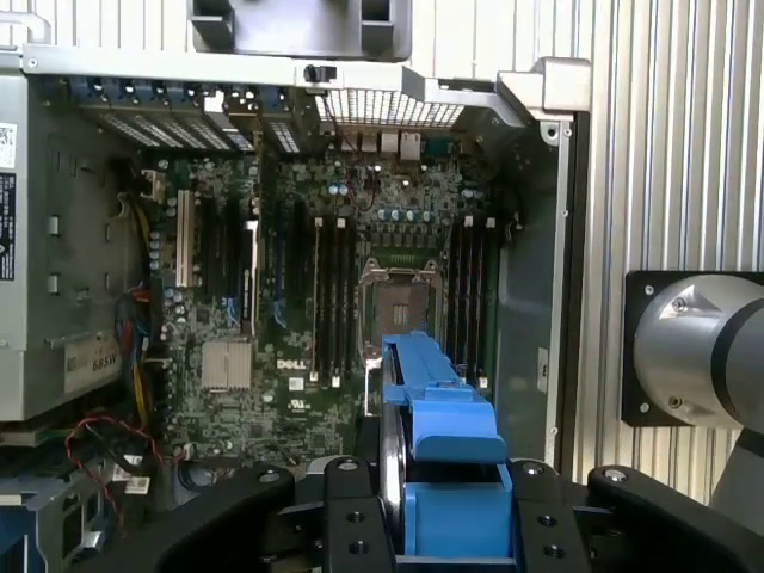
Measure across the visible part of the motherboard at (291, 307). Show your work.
Physical span ≈ 31.4 cm
Opposite edges: (157, 314), (494, 298)
Apparent span = √((494 - 157)² + (314 - 298)²) = 337 px
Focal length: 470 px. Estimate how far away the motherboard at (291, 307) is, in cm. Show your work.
Distance = focal length · physical span / apparent span = 470 · 31.4 / 337 = 43.8 cm
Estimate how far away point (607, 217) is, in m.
0.47
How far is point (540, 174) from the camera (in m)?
0.34
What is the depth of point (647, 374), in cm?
45.8
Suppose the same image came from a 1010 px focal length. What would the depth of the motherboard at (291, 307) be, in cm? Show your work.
Distance = focal length · physical span / apparent span = 1010 · 31.4 / 337 = 94.1 cm
